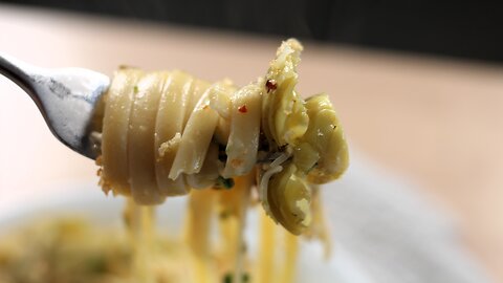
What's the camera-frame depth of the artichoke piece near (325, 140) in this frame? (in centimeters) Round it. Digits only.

24

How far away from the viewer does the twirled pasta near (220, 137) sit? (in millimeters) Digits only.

243

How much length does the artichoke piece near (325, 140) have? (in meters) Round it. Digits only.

0.02

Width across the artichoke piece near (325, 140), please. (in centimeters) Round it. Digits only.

1

